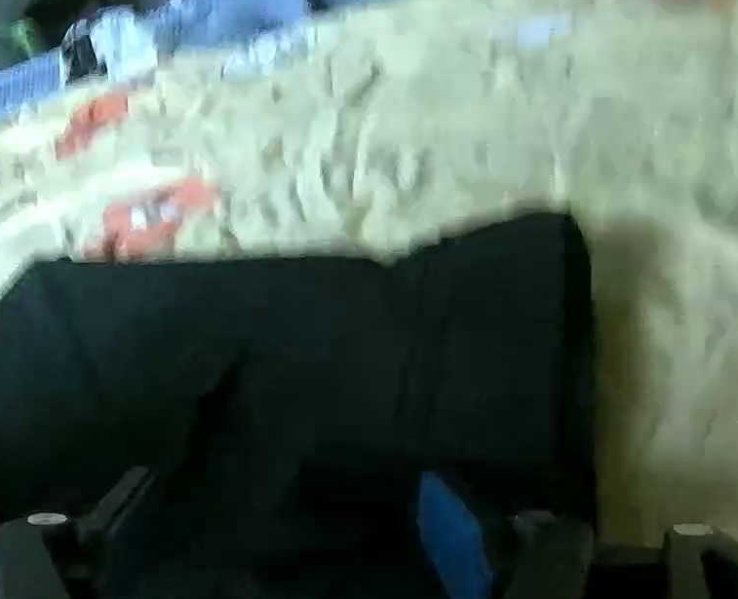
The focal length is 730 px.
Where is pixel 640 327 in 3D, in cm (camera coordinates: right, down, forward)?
(8.6, 0.8, 21.9)

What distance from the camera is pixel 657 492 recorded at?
0.17 meters

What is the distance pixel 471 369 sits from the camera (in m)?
0.19

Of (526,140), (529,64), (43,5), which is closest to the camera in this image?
(526,140)

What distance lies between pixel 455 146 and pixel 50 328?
0.21 metres

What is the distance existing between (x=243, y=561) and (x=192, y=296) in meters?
0.13

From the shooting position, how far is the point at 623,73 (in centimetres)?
37.5

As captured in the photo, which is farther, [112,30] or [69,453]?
[112,30]

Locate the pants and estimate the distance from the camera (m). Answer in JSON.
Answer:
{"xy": [299, 343], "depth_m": 0.228}

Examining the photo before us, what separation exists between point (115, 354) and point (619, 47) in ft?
1.09

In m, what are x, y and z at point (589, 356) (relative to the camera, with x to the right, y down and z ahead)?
(0.061, 0.015, 0.194)

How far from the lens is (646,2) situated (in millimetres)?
451

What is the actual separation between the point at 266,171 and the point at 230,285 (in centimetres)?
16.7

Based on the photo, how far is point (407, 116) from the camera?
16.41 inches

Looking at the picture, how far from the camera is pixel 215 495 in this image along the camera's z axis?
194 mm

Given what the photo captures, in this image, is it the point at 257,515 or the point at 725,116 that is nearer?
the point at 257,515

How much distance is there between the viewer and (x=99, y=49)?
99.0 centimetres

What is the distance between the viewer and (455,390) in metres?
0.19
